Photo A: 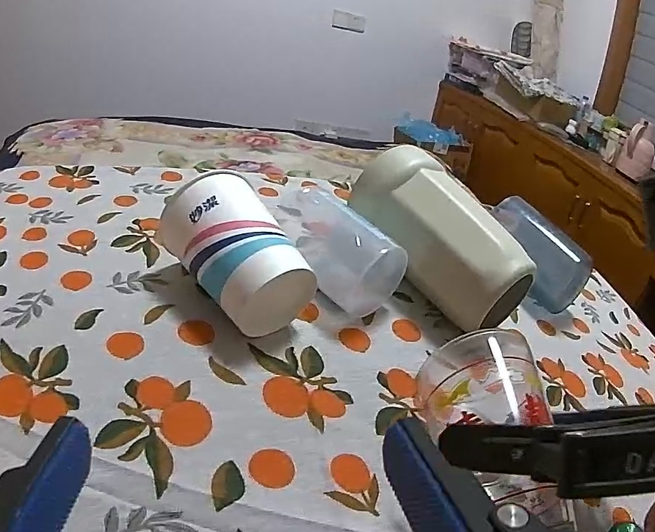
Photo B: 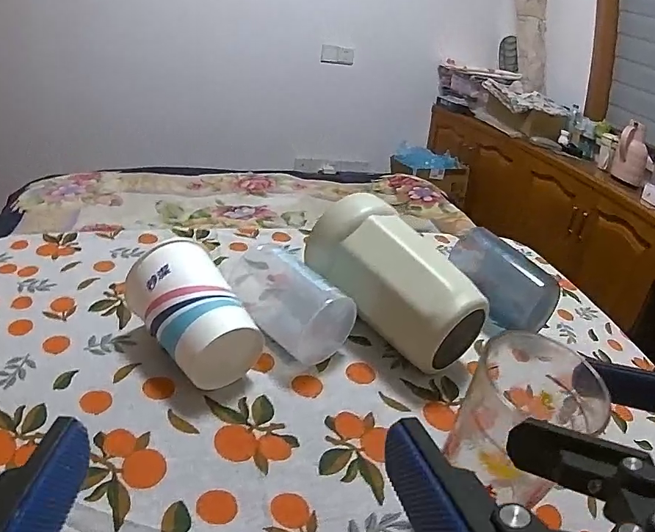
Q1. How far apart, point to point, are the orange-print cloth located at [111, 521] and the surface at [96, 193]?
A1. 1.17 metres

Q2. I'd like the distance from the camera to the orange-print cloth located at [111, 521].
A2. 0.17 metres

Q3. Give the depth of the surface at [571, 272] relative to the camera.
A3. 1.55 metres

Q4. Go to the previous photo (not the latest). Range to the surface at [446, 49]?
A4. 2.25 metres

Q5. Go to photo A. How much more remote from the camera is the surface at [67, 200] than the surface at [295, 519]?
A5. 0.16 metres

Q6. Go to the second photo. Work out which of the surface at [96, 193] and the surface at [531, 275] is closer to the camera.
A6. the surface at [531, 275]

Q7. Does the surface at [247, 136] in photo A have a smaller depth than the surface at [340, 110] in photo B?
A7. yes

